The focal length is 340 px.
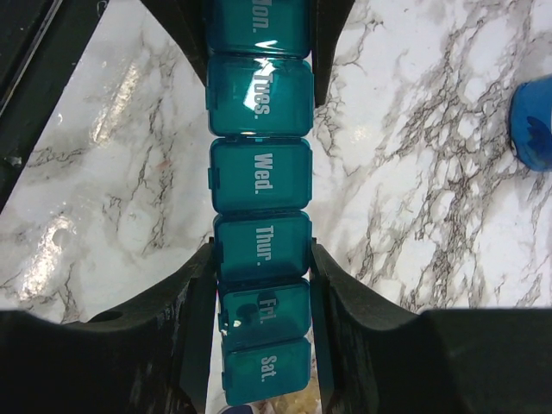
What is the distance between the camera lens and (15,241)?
0.26 meters

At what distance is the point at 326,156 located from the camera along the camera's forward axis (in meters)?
0.33

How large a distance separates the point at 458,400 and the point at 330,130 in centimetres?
30.7

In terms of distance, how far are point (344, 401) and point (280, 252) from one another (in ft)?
0.22

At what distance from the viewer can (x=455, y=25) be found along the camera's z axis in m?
0.36

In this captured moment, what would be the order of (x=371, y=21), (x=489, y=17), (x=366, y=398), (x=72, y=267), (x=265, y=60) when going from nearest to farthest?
(x=366, y=398)
(x=265, y=60)
(x=72, y=267)
(x=371, y=21)
(x=489, y=17)

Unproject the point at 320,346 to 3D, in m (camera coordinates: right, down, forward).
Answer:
(0.015, 0.048, 0.117)

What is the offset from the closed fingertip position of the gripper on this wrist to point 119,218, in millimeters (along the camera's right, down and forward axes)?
(-124, -12, 127)

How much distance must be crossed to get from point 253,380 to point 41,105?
0.26 meters

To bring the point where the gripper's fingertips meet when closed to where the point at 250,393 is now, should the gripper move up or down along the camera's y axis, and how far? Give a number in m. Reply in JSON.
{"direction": "down", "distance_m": 0.062}

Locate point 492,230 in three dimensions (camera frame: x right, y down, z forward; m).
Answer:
(0.246, 0.025, 0.386)

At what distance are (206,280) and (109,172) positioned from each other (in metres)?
0.20

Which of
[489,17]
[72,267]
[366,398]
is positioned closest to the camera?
[366,398]

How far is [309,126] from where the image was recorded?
13.2cm

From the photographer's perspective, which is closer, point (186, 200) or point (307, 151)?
point (307, 151)

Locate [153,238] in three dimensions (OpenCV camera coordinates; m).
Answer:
(-0.105, 0.025, 0.284)

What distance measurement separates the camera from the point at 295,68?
125 millimetres

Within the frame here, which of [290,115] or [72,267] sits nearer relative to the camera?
[290,115]

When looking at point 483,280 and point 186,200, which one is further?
point 483,280

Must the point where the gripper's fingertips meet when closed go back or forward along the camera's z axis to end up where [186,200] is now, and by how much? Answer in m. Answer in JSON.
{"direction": "forward", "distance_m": 0.141}

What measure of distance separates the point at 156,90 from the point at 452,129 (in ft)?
0.99

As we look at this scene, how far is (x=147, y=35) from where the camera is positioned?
0.910ft

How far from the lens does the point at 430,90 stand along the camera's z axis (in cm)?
35.6

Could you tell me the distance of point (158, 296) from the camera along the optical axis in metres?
0.09

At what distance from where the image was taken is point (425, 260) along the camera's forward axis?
36.2cm

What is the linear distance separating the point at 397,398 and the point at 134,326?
0.05 m

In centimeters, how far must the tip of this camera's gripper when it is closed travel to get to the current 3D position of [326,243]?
18.7
